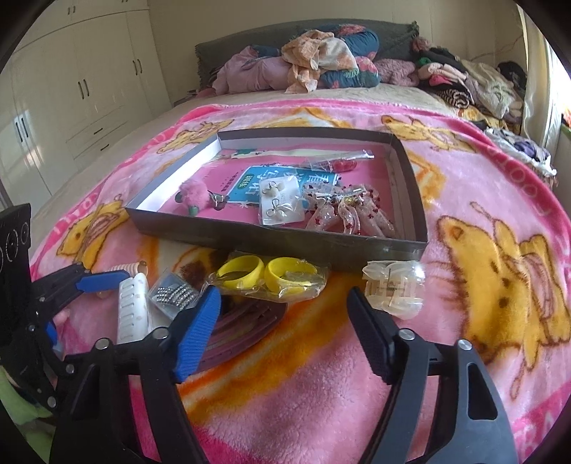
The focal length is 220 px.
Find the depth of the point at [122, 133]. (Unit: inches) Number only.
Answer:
69.5
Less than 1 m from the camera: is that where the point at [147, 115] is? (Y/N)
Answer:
N
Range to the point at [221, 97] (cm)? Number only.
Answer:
120.0
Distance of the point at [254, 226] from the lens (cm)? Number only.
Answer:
15.3
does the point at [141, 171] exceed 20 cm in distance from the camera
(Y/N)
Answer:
Y
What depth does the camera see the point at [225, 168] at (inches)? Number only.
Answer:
12.3
